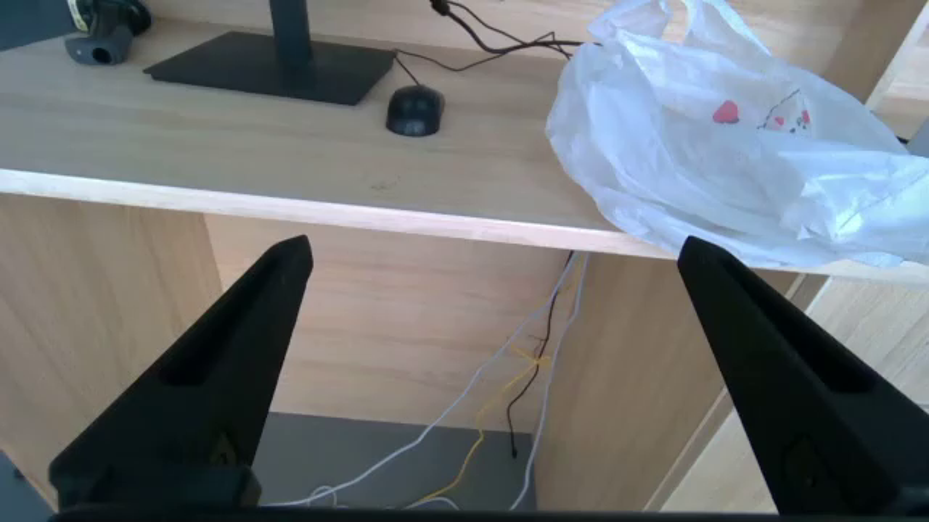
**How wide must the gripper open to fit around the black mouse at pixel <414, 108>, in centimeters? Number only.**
4.7

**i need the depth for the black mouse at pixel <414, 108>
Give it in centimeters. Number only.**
41.2

